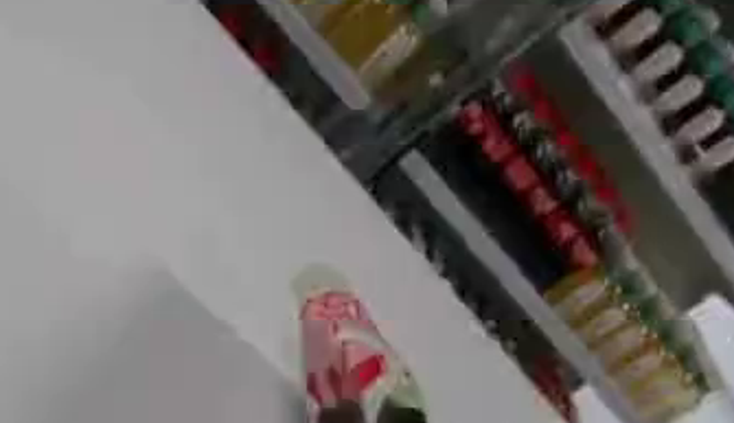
Please report the distance between the lens and the spot at (520, 189). Measure in inches.
55

Which is further off, the spot at (559, 14) or the spot at (117, 38)?
spot at (559, 14)

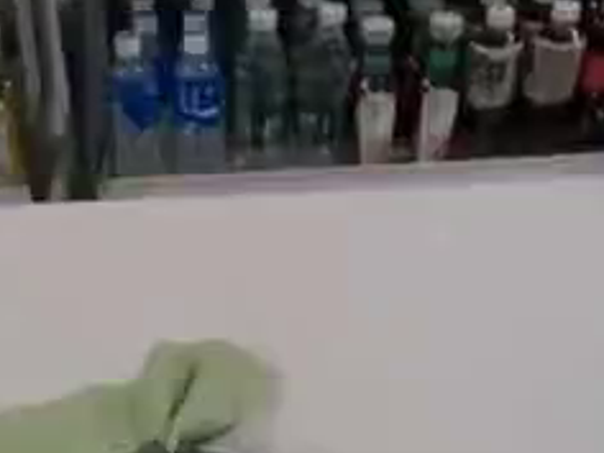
Please report the distance between the lens and the spot at (582, 52). Measure in inches.
43

Which is further off, the spot at (55, 80) or the spot at (37, 336)?
spot at (55, 80)

